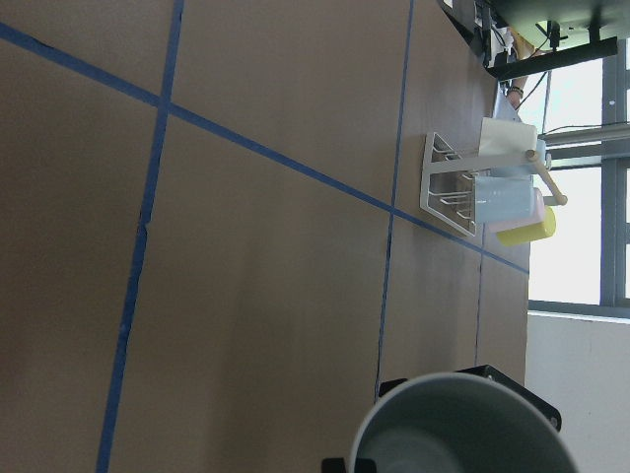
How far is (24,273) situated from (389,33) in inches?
23.05

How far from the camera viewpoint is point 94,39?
13.32 inches

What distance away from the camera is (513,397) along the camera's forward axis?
0.212m

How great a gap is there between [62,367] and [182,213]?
15.0 cm

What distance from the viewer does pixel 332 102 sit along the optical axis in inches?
22.40

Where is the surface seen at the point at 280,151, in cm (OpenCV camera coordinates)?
(-3.7, -9.2, 49.5)

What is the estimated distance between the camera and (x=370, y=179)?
2.088 ft

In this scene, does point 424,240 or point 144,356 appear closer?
point 144,356

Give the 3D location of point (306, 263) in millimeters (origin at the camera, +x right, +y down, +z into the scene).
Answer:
(-10, 31, 528)

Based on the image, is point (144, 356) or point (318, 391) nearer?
point (144, 356)

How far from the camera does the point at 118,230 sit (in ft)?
1.155

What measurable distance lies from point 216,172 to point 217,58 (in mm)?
107

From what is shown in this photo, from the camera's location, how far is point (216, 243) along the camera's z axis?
1.396ft

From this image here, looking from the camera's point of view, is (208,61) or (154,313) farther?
(208,61)

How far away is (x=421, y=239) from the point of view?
2.505ft

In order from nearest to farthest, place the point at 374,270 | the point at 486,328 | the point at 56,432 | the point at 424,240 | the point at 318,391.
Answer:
the point at 56,432, the point at 318,391, the point at 374,270, the point at 424,240, the point at 486,328

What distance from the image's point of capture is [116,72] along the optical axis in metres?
0.352

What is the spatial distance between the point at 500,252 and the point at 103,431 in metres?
0.966

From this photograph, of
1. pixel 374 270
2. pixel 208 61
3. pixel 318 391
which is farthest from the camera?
pixel 374 270

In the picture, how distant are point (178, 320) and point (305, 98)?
288 millimetres

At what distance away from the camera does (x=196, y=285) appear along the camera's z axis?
0.408 metres

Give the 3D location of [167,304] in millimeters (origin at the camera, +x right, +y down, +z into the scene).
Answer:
(-124, 57, 385)

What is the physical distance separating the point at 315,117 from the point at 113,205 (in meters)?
0.273
